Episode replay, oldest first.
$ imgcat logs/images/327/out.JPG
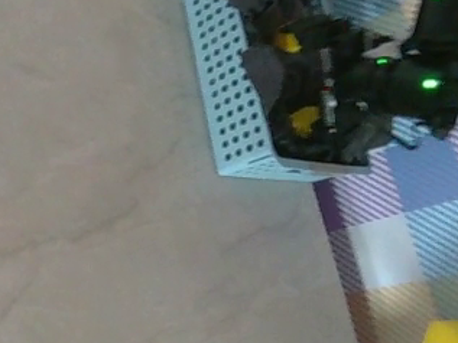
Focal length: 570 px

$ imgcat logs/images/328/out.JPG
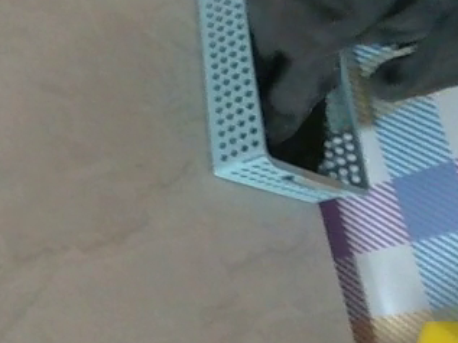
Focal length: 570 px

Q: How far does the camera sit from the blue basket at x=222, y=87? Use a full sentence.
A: Looking through the camera, the blue basket at x=222, y=87 is about 67.1 centimeters away.
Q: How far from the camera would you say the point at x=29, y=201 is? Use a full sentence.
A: In this image, the depth of the point at x=29, y=201 is roughly 46.0 centimeters.
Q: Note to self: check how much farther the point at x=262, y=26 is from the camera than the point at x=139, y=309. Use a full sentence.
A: From the camera, the point at x=262, y=26 is more distant than the point at x=139, y=309 by 8.3 centimeters.
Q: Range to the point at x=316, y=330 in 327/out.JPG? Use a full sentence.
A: Looking through the camera, the point at x=316, y=330 in 327/out.JPG is about 68.6 centimeters away.
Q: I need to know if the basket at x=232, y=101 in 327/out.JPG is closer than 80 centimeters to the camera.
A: Yes
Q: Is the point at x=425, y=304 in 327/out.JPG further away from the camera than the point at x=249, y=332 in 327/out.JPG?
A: Yes
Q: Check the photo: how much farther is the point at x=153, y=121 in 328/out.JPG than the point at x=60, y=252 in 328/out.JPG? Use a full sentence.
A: Along the optical axis, the point at x=153, y=121 in 328/out.JPG lies beyond the point at x=60, y=252 in 328/out.JPG by 13.9 centimeters.
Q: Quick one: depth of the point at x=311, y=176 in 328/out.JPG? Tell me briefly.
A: The depth of the point at x=311, y=176 in 328/out.JPG is 66.4 centimeters.
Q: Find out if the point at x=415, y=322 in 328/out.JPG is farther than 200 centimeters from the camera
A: No
